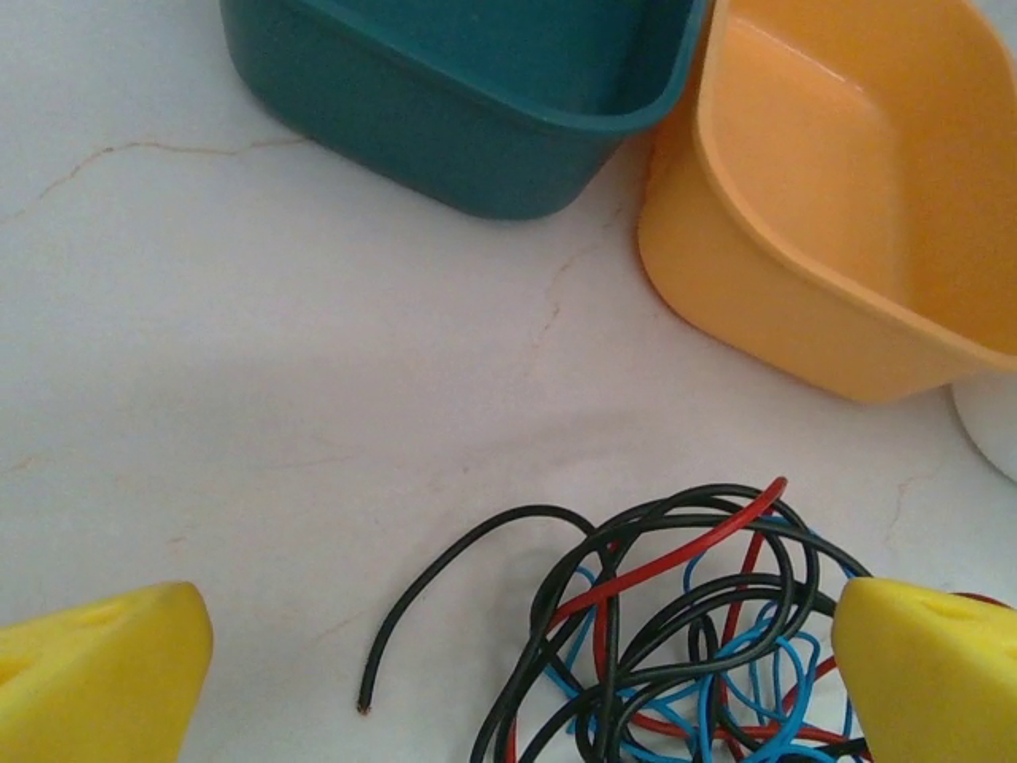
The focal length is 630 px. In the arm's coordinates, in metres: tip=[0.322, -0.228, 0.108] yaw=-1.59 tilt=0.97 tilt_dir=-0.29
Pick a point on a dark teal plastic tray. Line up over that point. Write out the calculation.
Dark teal plastic tray: pixel (488, 104)
Where the gripper would land: (399, 652)
Error right in the picture ≈ 0.001 m
Error up in the picture ≈ 0.138 m
Picture right, in the arm's axes = (cos(yaw), sin(yaw)) = (cos(-1.59), sin(-1.59)) = (-0.019, -1.000)
Picture up, in the arm's axes = (-sin(yaw), cos(yaw)) = (1.000, -0.019)
Move = error right * picture right + error up * picture up = 0.001 * (-0.019, -1.000) + 0.138 * (1.000, -0.019) = (0.138, -0.004) m
Goal = tip + move = (0.322, -0.228) + (0.138, -0.004) = (0.460, -0.232) m
Length of the move = sqrt(0.138^2 + (-0.004)^2) = 0.138 m
Lined up before moving (within 0.02 m)? 0.138 >= 0.02, so no
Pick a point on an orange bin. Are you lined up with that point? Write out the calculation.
Orange bin: pixel (828, 226)
Where the gripper would land: (399, 652)
Error right in the picture ≈ 0.195 m
Error up in the picture ≈ 0.196 m
Picture right, in the arm's axes = (cos(yaw), sin(yaw)) = (cos(-1.59), sin(-1.59)) = (-0.019, -1.000)
Picture up, in the arm's axes = (-sin(yaw), cos(yaw)) = (1.000, -0.019)
Move = error right * picture right + error up * picture up = 0.195 * (-0.019, -1.000) + 0.196 * (1.000, -0.019) = (0.192, -0.199) m
Goal = tip + move = (0.322, -0.228) + (0.192, -0.199) = (0.514, -0.427) m
Length of the move = sqrt(0.192^2 + (-0.199)^2) = 0.277 m
Lined up (within 0.02 m)? 0.277 >= 0.02, so no
